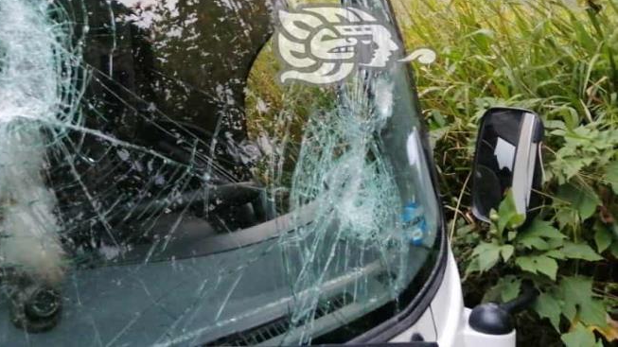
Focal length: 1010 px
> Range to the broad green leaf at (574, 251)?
2.56 m
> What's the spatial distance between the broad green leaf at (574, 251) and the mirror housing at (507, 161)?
0.56 m
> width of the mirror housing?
0.15 m
